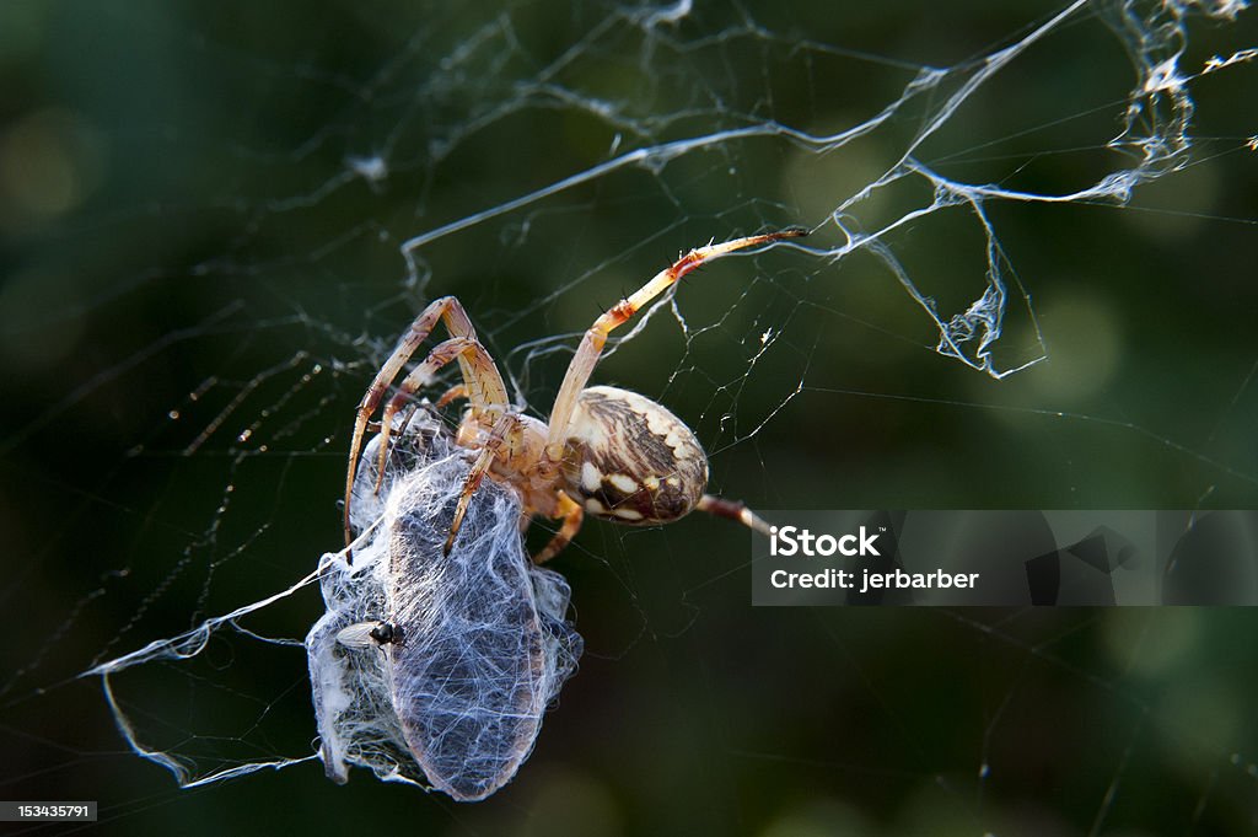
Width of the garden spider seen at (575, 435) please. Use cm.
~1.8 cm.
